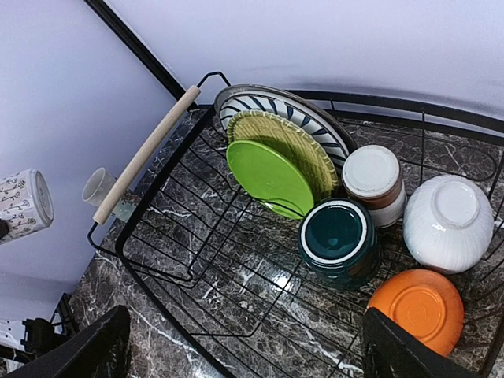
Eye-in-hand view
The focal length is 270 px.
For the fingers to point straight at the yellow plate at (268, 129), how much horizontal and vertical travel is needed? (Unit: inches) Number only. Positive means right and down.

[+1.2, -0.4]

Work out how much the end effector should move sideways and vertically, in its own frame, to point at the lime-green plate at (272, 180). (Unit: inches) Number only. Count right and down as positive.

[+1.5, +2.9]

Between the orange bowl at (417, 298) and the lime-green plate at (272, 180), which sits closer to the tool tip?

orange bowl

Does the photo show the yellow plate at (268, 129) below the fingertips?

no

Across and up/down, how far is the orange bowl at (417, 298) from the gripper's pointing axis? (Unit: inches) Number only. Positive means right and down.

[+6.4, +3.7]

